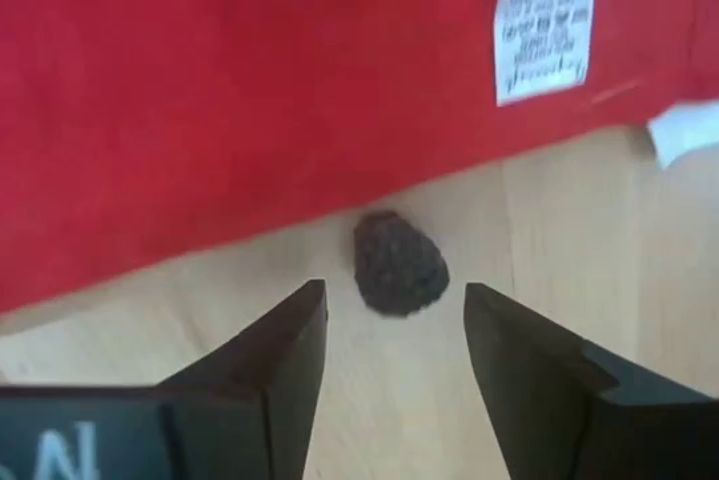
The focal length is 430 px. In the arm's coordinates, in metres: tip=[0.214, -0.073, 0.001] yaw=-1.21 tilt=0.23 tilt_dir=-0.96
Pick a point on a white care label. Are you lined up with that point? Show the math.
White care label: at (541, 27)
Where the gripper would land: (392, 306)
Gap right in the image ≈ 0.037 m
Gap up in the image ≈ 0.069 m
Image right, in the arm's axes = (cos(yaw), sin(yaw)) = (cos(-1.21), sin(-1.21)) = (0.353, -0.936)
Image up, in the arm's axes = (-sin(yaw), cos(yaw)) = (0.936, 0.353)
Move = gap right × image right + gap up × image up = 0.037 × (0.353, -0.936) + 0.069 × (0.936, 0.353) = (0.078, -0.010) m
Goal = tip + move = (0.214, -0.073) + (0.078, -0.010) = (0.292, -0.083) m
Length of the move = √(0.078² + (-0.010)²) = 0.079 m
Lined up (within 0.02 m)? 0.079 ≥ 0.02, so no
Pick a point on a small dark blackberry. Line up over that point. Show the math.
Small dark blackberry: at (402, 271)
Where the gripper would land: (392, 306)
Gap right in the image ≈ 0.003 m
Gap up in the image ≈ 0.010 m
Image right, in the arm's axes = (cos(yaw), sin(yaw)) = (cos(-1.21), sin(-1.21)) = (0.353, -0.936)
Image up, in the arm's axes = (-sin(yaw), cos(yaw)) = (0.936, 0.353)
Move = gap right × image right + gap up × image up = 0.003 × (0.353, -0.936) + 0.010 × (0.936, 0.353) = (0.010, 0.001) m
Goal = tip + move = (0.214, -0.073) + (0.010, 0.001) = (0.224, -0.072) m
Length of the move = √(0.010² + 0.001²) = 0.010 m
Lined up before moving (within 0.02 m)? 0.010 < 0.02, so yes
